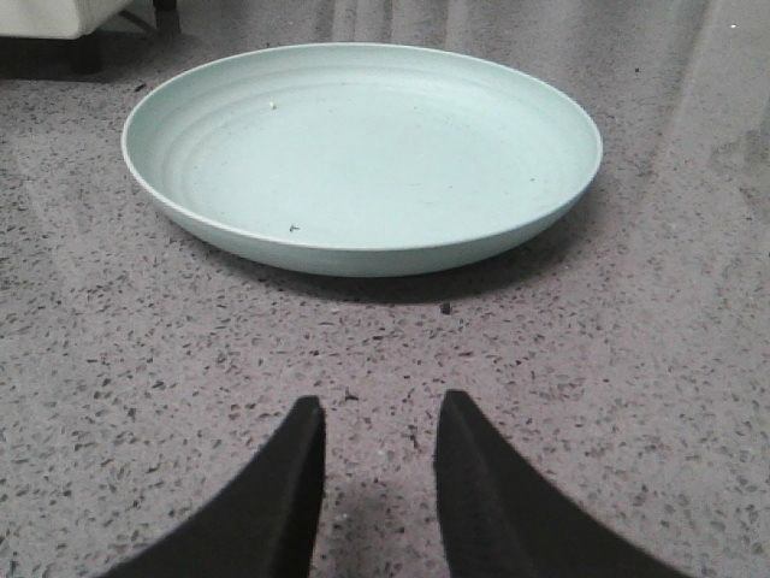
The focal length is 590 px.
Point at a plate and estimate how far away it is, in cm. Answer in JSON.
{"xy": [351, 159], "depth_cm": 27.9}
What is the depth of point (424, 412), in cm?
16.9
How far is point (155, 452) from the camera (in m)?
0.155
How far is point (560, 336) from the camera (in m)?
0.195
